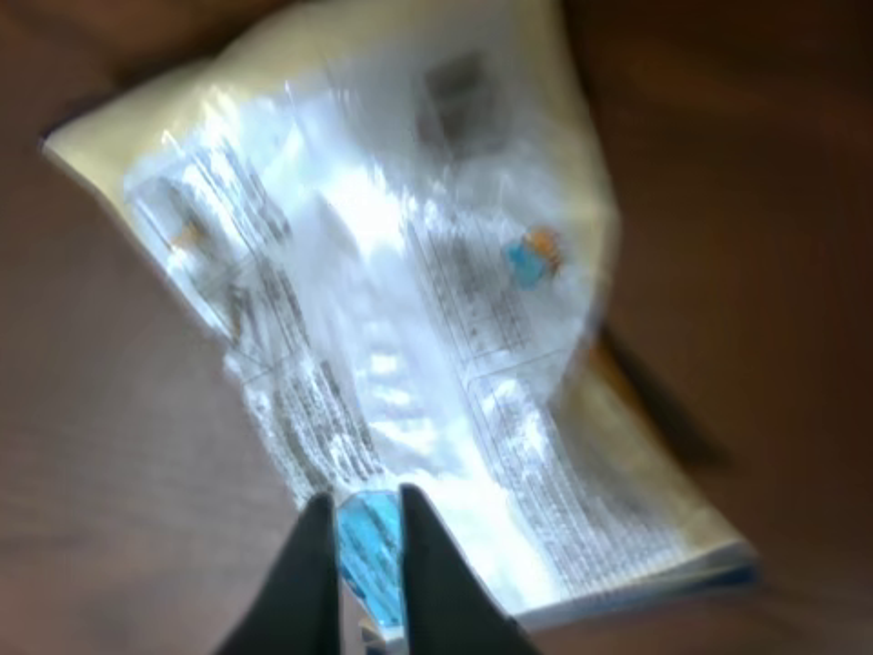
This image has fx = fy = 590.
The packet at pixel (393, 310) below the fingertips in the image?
No
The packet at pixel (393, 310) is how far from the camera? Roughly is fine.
175 mm
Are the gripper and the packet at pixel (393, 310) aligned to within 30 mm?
Yes
